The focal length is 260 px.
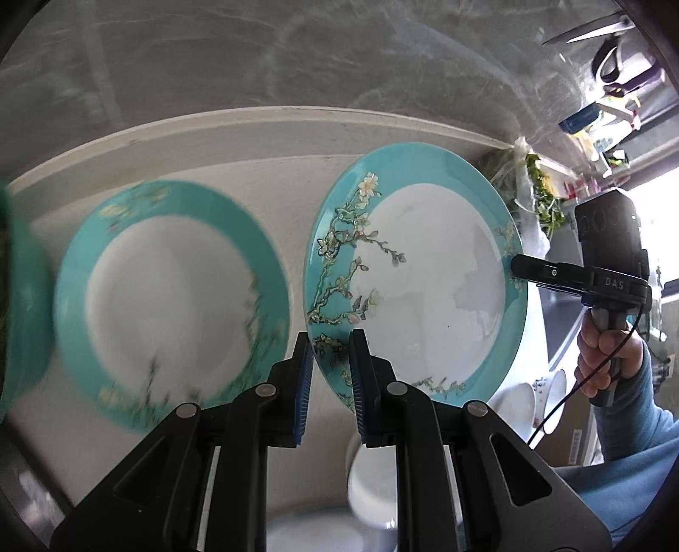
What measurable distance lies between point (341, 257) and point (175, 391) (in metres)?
0.18

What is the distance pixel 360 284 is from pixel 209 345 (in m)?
0.14

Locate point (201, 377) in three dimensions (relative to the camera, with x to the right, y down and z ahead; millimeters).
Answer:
(-112, 85, 194)

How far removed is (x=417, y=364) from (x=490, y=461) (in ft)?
0.37

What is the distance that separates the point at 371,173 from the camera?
139mm

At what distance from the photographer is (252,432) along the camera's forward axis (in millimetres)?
61

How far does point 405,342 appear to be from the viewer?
156 mm

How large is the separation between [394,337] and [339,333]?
0.04 m

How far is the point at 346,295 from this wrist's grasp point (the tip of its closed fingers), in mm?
29

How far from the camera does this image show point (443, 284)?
0.17 meters

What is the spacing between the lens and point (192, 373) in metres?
0.19

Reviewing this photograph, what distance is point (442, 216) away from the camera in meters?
0.17

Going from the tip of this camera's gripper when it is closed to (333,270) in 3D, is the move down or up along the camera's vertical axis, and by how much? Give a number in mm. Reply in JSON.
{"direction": "up", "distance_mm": 39}

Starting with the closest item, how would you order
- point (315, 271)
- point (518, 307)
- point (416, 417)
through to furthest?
point (416, 417) < point (315, 271) < point (518, 307)

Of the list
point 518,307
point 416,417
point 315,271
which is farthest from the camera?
point 518,307

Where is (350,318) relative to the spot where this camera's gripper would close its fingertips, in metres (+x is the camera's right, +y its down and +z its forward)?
(0.010, -0.013, 0.011)

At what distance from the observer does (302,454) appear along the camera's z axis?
0.697ft

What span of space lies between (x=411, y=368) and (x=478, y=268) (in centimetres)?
9.8

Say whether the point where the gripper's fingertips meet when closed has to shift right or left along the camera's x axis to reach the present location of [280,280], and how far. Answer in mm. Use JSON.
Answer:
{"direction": "left", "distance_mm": 43}

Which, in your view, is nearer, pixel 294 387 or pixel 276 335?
pixel 294 387

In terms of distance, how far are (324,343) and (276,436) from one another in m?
0.07

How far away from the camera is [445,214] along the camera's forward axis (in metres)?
0.17

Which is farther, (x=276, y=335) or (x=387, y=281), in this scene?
(x=276, y=335)

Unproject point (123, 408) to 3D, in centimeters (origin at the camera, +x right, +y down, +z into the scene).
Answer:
(-19.0, 11.9, 16.0)

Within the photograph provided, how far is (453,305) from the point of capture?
0.17 m

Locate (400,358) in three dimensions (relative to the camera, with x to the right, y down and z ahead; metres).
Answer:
(0.042, 0.049, 0.153)

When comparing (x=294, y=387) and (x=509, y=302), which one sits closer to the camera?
(x=294, y=387)
